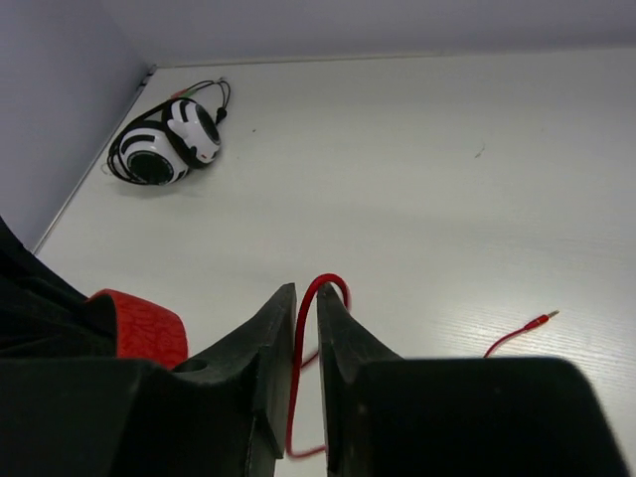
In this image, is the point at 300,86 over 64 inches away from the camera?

no

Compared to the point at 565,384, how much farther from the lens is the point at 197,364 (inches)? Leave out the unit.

1.7

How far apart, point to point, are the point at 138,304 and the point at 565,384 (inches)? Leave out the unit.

7.2

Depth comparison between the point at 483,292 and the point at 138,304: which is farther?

point at 483,292

